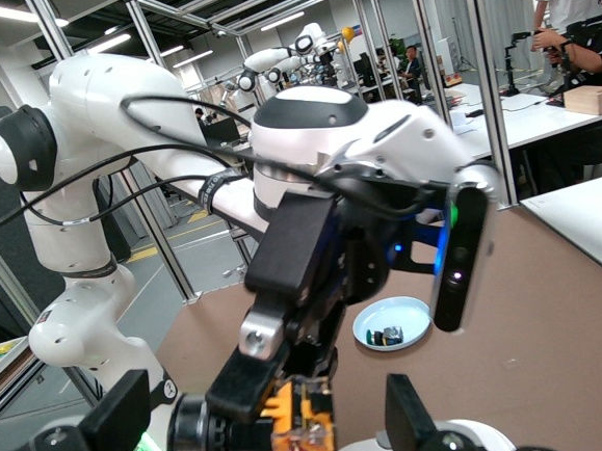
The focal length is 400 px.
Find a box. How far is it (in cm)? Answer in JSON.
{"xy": [587, 99], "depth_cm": 190.0}
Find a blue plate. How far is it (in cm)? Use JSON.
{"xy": [407, 312], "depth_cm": 96.3}
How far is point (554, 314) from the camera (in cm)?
80.9
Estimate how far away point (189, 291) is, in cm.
145.1
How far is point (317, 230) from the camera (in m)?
0.25
